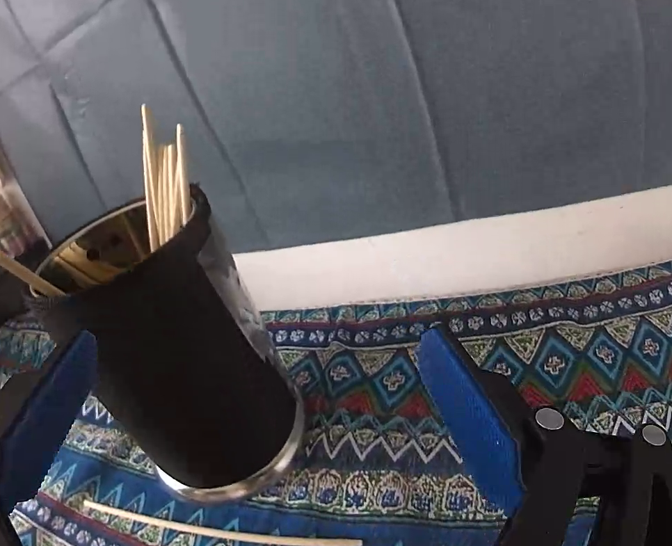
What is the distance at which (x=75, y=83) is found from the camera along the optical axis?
0.384 meters

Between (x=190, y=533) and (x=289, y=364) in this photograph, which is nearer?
(x=190, y=533)

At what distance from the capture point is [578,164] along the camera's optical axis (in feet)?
1.093

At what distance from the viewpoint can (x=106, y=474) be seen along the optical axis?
262 millimetres

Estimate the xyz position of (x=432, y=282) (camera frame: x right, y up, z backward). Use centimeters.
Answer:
(8.6, -1.0, -37.4)

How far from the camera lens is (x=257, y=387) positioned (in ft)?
0.738

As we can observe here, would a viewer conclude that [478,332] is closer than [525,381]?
No

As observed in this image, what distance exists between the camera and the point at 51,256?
207 millimetres

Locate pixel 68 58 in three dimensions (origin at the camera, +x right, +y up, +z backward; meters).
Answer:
(-0.292, 0.237, -0.364)

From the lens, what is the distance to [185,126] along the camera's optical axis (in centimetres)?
39.1

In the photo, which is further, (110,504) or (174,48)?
(174,48)

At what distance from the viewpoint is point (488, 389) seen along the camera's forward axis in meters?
0.090

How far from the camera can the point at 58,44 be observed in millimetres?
355

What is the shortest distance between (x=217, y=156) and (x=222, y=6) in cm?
15.3

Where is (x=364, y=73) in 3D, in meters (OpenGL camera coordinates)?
(0.028, 0.162, -0.327)

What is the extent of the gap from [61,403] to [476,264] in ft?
1.164

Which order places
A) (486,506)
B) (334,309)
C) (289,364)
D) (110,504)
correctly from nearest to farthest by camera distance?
(486,506)
(110,504)
(289,364)
(334,309)

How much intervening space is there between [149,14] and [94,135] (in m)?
0.174

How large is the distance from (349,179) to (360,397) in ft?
0.674

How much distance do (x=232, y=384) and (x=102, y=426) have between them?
0.186 m

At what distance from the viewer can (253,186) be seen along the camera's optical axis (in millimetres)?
422

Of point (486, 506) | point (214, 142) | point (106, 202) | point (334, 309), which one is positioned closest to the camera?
point (486, 506)

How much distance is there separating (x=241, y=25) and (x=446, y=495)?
378mm
